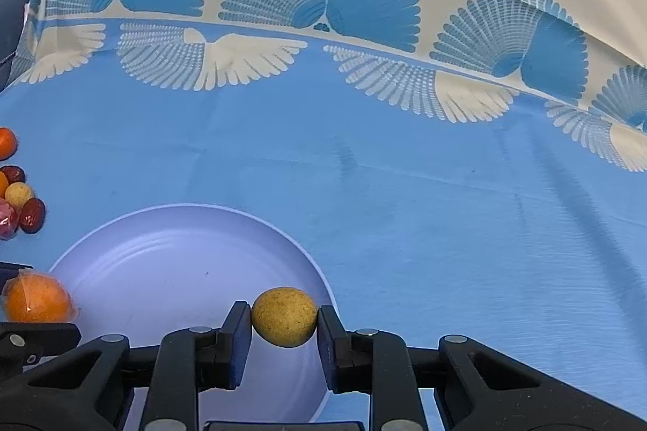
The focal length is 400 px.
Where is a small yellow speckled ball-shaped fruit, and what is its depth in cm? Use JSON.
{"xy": [285, 316], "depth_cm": 13.7}
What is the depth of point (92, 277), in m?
0.267
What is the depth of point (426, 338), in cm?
25.5
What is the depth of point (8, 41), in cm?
45.8
